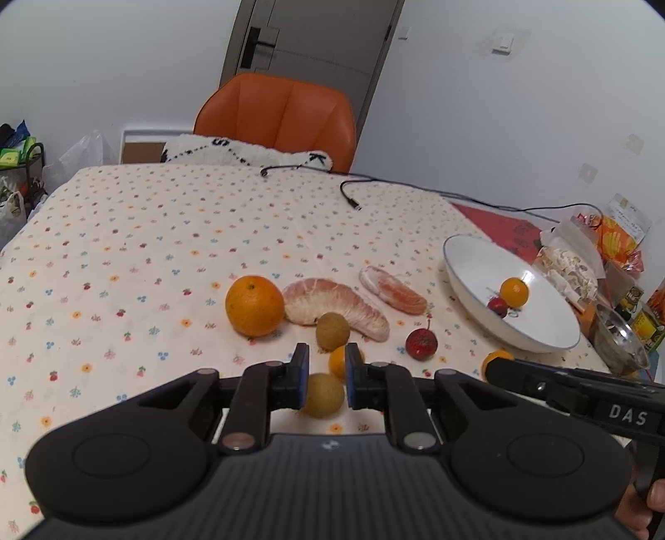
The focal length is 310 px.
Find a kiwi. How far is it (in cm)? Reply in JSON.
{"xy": [333, 330], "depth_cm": 21.1}
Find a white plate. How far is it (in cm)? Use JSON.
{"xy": [545, 325], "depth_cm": 31.8}
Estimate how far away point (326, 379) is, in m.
0.18
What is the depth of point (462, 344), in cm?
26.5
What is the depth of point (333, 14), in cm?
120.6
